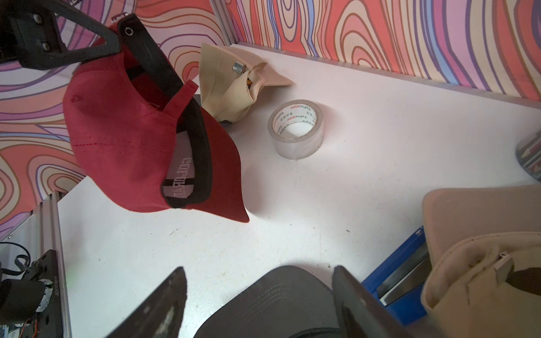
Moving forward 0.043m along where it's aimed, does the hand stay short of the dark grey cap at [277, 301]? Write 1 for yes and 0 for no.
1
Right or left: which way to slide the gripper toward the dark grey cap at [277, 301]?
Right
